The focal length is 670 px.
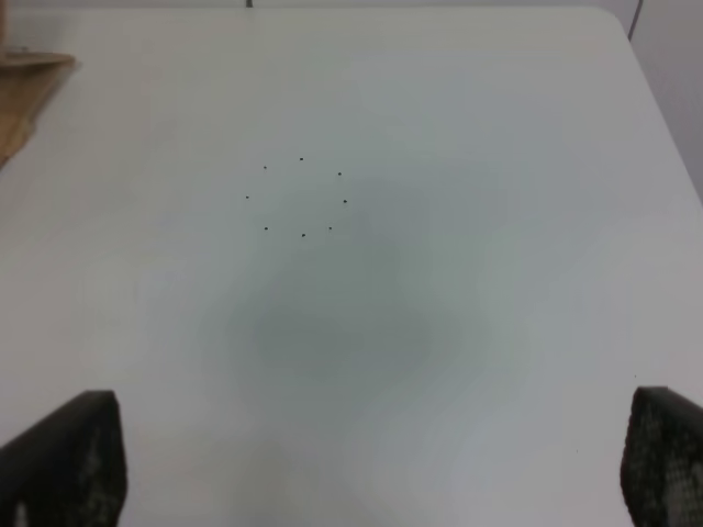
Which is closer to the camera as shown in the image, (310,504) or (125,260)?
(310,504)

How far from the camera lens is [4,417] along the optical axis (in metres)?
0.399

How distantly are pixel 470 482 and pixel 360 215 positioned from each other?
8.62 inches

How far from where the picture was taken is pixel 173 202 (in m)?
0.520

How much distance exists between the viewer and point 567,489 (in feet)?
1.233

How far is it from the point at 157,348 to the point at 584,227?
0.321 metres

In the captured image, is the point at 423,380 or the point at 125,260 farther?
the point at 125,260

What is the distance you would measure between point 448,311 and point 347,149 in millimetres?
183

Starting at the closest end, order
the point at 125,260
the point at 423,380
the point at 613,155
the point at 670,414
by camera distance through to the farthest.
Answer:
the point at 670,414 → the point at 423,380 → the point at 125,260 → the point at 613,155

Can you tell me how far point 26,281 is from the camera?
18.36 inches

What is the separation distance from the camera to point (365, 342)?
43.7 cm

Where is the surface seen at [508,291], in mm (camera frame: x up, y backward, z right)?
(-19, -467, 107)

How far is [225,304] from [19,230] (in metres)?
0.173

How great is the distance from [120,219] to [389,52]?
316mm

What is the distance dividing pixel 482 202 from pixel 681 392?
0.196 m

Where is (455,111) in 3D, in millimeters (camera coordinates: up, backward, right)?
(137, -602, 91)

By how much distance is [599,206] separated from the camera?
0.523 m

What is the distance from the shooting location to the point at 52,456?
93 mm

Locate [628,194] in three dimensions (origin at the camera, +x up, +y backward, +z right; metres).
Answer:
(0.055, -0.533, 0.217)

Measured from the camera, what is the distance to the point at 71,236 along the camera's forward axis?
1.624 feet

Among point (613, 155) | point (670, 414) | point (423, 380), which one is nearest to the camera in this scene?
point (670, 414)

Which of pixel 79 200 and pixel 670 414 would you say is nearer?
pixel 670 414

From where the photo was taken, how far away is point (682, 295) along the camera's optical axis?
1.532 feet
